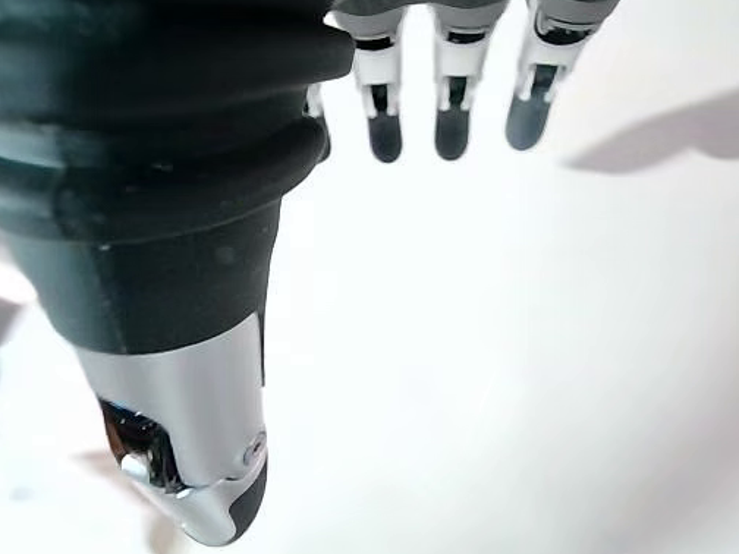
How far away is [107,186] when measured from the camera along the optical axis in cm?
4.9

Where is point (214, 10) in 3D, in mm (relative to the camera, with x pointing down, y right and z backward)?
(-26, -15, -45)

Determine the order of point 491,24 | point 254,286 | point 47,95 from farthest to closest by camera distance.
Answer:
point 491,24, point 254,286, point 47,95

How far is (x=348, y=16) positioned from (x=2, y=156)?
0.085 meters

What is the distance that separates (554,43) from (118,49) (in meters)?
0.116

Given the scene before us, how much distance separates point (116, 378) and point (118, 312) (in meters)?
0.012

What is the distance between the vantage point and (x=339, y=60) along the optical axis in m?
0.062

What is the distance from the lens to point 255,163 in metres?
0.057

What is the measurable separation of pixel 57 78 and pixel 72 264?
0.022m

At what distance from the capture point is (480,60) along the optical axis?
0.467 ft

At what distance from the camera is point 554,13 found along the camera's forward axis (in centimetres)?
10.3

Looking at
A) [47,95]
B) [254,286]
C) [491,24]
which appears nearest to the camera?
[47,95]

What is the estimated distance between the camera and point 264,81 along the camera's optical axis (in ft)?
0.172

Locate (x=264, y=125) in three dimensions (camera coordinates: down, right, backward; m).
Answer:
(-0.019, -0.013, -0.058)

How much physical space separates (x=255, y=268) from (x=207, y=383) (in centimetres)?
1.9

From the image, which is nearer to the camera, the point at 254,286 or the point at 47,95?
the point at 47,95

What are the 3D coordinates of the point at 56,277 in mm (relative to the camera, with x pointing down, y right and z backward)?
(0, -38, -57)

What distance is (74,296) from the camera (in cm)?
5.9

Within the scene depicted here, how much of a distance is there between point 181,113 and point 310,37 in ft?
0.062

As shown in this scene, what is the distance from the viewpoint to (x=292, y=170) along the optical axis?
62mm

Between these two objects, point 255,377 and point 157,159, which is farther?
point 255,377

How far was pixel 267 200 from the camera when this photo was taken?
6.1 centimetres

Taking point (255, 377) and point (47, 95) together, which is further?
point (255, 377)
